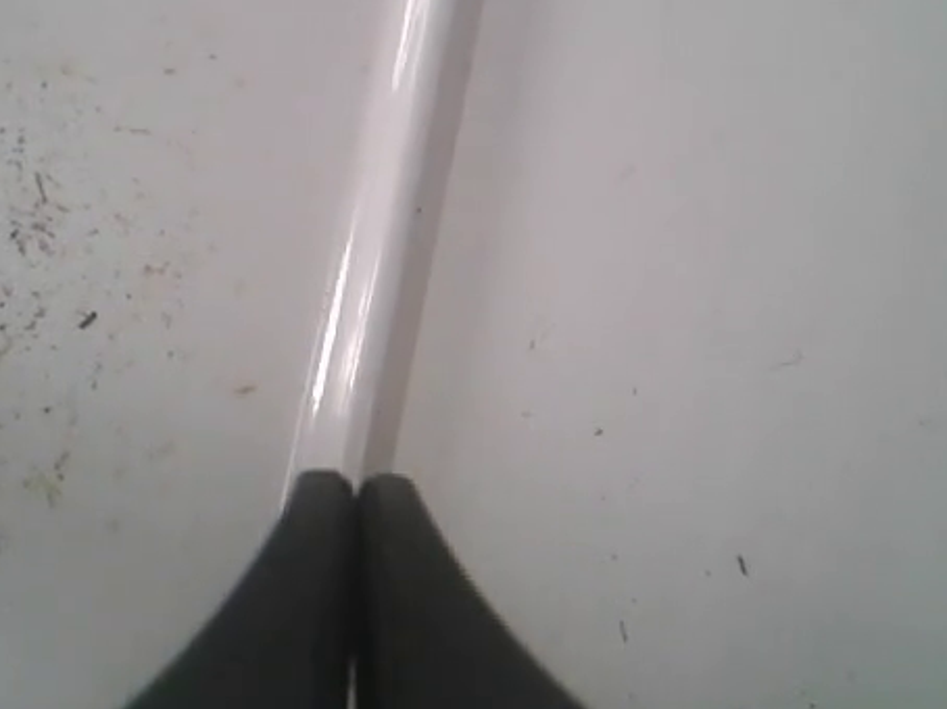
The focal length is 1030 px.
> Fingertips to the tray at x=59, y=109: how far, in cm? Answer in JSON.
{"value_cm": 20}
